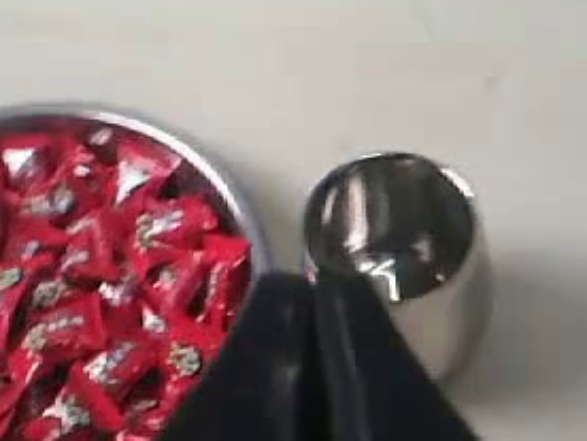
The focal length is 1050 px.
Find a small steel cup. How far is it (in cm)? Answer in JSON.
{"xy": [390, 218], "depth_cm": 41.6}
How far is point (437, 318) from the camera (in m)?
0.372
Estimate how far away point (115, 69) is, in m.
0.562
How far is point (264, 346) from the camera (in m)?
0.096
